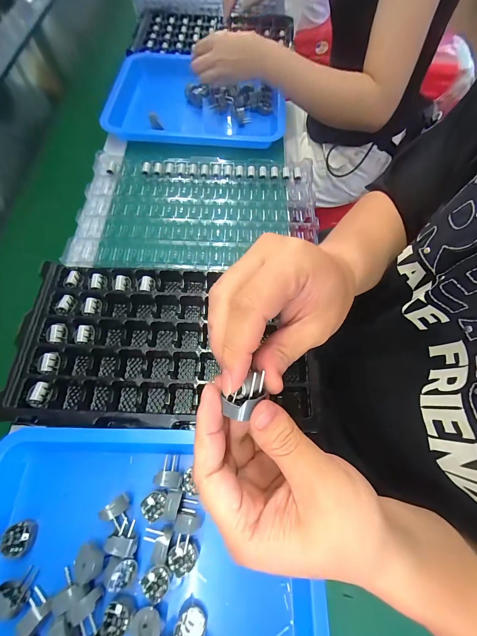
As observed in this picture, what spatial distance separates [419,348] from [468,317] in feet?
0.19

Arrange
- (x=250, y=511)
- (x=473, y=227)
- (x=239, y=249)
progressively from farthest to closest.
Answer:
(x=239, y=249) → (x=473, y=227) → (x=250, y=511)

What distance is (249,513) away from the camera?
14.6 centimetres

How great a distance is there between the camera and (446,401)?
0.724ft

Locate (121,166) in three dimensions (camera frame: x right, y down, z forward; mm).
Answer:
(-207, -268, 484)

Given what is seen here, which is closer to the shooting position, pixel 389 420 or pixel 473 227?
pixel 473 227

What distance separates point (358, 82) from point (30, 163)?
59.07 inches

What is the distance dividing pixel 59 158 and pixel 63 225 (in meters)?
0.45

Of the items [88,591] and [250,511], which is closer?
[250,511]

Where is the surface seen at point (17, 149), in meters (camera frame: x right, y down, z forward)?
(-0.999, -0.759, 1.239)

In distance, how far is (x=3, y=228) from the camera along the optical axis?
5.046 feet

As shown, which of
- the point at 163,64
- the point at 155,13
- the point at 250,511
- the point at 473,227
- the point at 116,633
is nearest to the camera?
the point at 250,511

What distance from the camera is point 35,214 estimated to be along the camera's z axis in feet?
5.08

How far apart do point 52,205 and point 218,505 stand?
6.238 feet

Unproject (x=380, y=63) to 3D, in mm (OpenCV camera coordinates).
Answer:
(240, -430, 464)

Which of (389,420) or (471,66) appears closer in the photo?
(389,420)

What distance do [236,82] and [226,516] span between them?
2.219 ft

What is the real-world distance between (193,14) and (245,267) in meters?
0.90

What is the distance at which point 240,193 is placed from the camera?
0.46 meters

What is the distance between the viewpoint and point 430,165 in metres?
0.27

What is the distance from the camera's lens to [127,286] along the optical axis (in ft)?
1.22

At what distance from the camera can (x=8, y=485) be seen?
0.28 m

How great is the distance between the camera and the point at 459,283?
21.2cm
